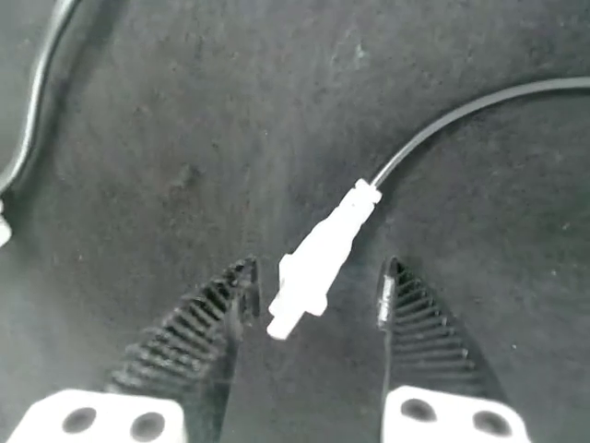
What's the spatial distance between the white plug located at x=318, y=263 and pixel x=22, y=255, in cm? approx. 11.1 centimetres
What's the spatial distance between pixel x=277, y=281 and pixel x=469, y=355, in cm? approx. 6.9 centimetres
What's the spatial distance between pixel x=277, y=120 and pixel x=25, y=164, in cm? approx. 8.8 centimetres
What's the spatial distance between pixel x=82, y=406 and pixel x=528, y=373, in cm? approx. 13.3 centimetres
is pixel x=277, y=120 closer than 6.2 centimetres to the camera no
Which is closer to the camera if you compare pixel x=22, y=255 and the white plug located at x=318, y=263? the white plug located at x=318, y=263
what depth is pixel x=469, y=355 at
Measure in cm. approx. 8.7 centimetres
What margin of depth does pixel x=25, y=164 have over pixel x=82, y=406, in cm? approx. 6.7 centimetres
